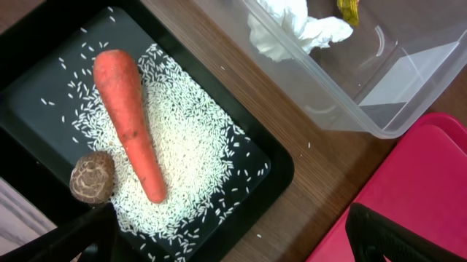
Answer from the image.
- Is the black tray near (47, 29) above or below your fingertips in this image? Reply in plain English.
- In the image, the black tray near (47, 29) is above the fingertips.
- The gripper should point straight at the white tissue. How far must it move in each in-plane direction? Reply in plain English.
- You'd go 3.1 inches right and 2.3 inches up.
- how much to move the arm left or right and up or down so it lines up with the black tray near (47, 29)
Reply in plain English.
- Correction is 6.9 inches left and 2.4 inches up.
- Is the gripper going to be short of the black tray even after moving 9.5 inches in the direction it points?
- Nope
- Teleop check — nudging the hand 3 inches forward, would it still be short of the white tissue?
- Yep
